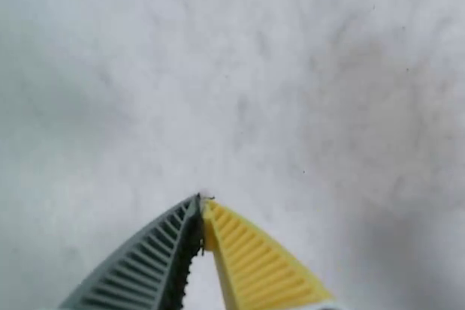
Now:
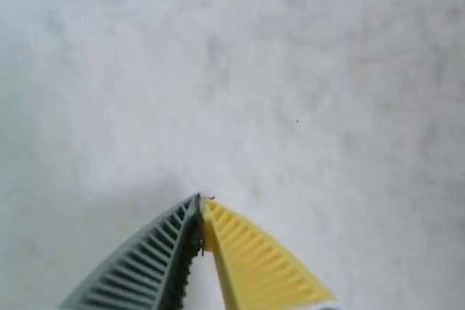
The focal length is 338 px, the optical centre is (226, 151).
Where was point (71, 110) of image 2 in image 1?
[129, 153]
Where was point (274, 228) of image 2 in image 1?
[277, 239]
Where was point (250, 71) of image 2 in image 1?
[269, 129]
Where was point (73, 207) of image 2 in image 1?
[137, 221]
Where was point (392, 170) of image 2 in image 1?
[363, 205]
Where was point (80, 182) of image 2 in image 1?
[141, 205]
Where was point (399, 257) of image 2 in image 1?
[356, 258]
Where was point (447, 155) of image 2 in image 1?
[403, 197]
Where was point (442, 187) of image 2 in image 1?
[394, 218]
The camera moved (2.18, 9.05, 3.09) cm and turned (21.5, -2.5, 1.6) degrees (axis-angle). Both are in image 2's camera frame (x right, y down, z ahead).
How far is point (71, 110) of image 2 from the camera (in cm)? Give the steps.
Same point in image 1: (129, 153)
Lens distortion: small
Corrected for the turn = (129, 153) rotated by (-21.5, 2.5, -1.6) degrees = (140, 288)
Disparity in y = 288 - 110 = 178 px
Pixels from centre = 288 - 151 = 137 px
Depth = (focal length * move down - pixels from centre * move ahead) / disparity = (338 * 9.05 - 137 * 3.09) / 178 = (3058.9 - 423.33) / 178 = 2635.57 / 178 = 14.8 cm
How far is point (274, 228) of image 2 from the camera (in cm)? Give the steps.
Same point in image 1: (277, 239)
Lens distortion: small
Corrected for the turn = (277, 239) rotated by (-21.5, 2.5, -1.6) degrees = (309, 397)
Disparity in y = 397 - 228 = 169 px
Pixels from centre = 397 - 151 = 246 px
Depth = (focal length * move down - pixels from centre * move ahead) / disparity = (338 * 9.05 - 246 * 3.09) / 169 = (3058.9 - 760.14) / 169 = 2298.76 / 169 = 13.6 cm
